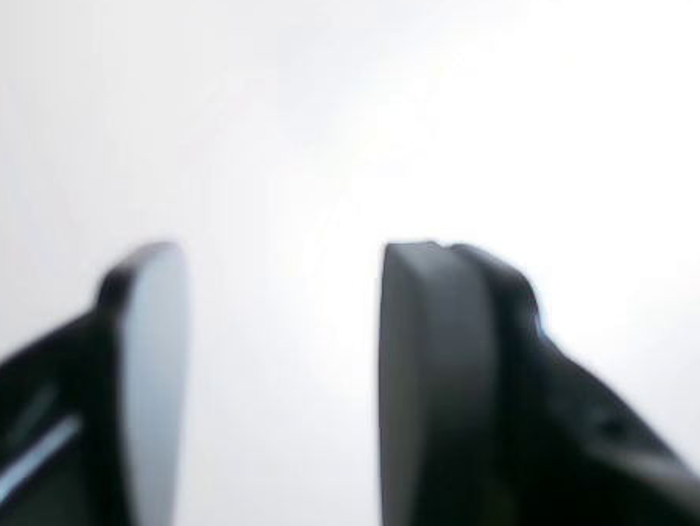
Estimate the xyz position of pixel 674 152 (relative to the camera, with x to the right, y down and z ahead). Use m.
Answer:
(0.111, -0.037, 0.304)

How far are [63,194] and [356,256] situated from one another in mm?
90

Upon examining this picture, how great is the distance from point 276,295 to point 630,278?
11.6 cm

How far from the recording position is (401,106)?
0.289m

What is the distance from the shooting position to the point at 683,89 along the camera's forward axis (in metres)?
0.316

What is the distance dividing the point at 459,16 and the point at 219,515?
7.50 inches

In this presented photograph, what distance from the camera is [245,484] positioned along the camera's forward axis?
23.0 centimetres

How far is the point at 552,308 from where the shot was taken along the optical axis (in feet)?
0.890

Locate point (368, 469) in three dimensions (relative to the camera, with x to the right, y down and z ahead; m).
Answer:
(0.005, 0.059, 0.239)

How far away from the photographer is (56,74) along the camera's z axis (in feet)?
0.880

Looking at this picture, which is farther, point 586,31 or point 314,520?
point 586,31

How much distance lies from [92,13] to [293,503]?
0.170 m

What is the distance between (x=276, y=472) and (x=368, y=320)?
2.12 inches

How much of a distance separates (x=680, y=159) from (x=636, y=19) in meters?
0.057

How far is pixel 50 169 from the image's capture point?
0.836ft

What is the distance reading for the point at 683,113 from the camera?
312 mm

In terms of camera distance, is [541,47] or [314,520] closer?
[314,520]

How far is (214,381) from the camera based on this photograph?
0.787ft

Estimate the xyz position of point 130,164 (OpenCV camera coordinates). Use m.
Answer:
(-0.068, -0.030, 0.261)

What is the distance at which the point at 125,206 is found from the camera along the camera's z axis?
0.255 meters
